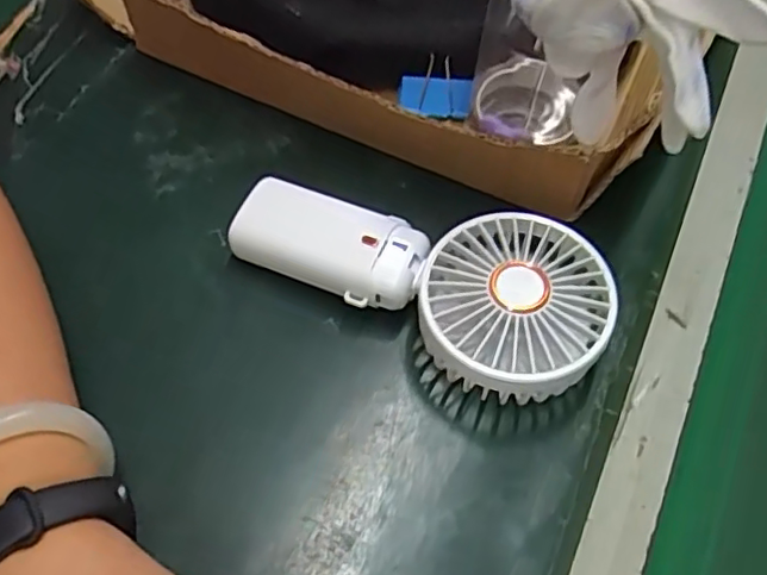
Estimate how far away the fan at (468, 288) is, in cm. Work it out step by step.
Edge pixels: (231, 221), (610, 338)
True size ≈ 19.1 cm
Apparent size = √((610 − 231)² + (338 − 221)²) = 397 px
Focal length ≈ 710 px
Depth = focal length × true size ÷ apparent size = 710 × 19.1 ÷ 397 = 34.2 cm
